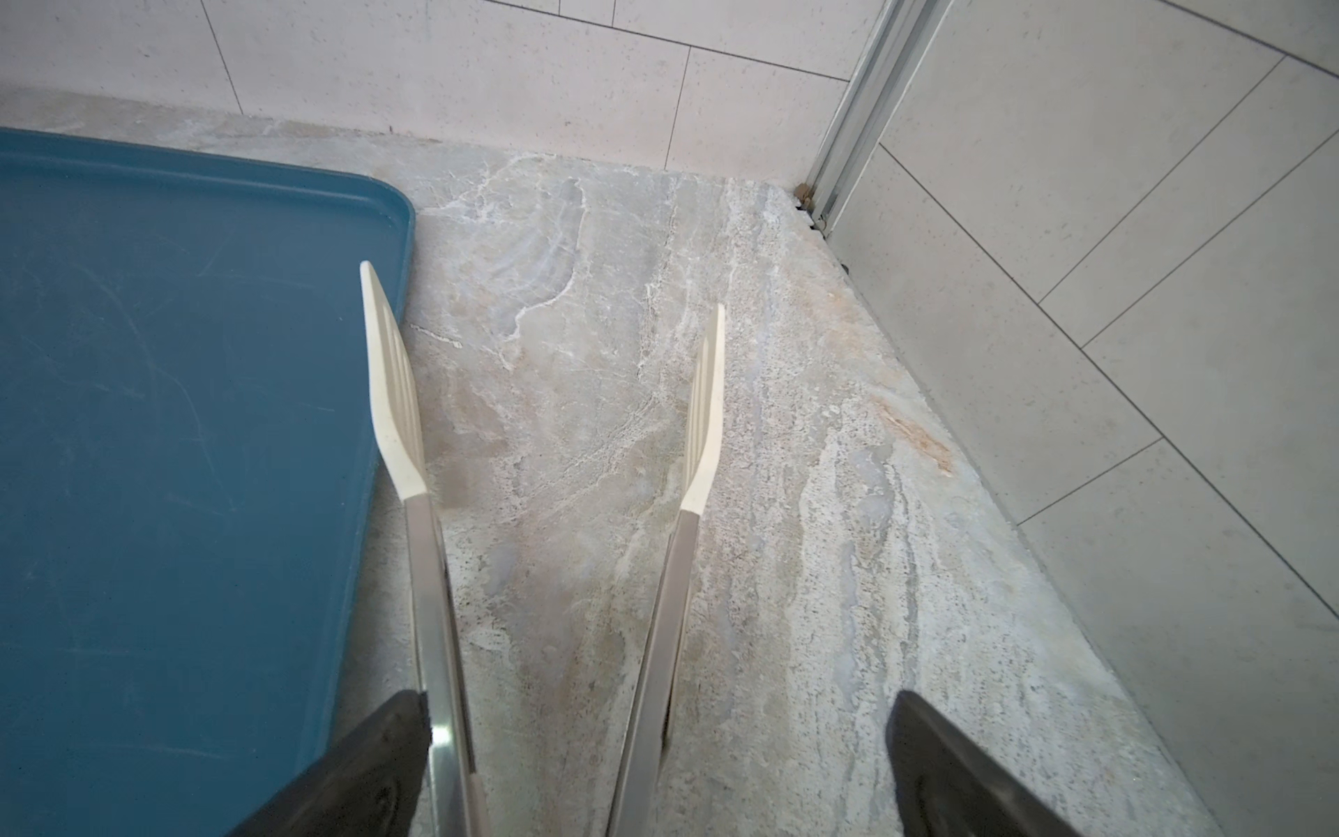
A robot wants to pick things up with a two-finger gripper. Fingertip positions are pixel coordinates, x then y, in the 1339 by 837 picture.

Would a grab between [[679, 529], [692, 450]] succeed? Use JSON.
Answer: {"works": false, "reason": "too_narrow"}

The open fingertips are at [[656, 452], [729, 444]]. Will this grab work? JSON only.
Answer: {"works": true}

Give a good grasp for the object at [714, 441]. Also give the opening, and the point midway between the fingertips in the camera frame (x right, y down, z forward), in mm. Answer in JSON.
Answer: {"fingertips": [[653, 476], [723, 499]], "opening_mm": 28, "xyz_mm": [16, 14, 182]}

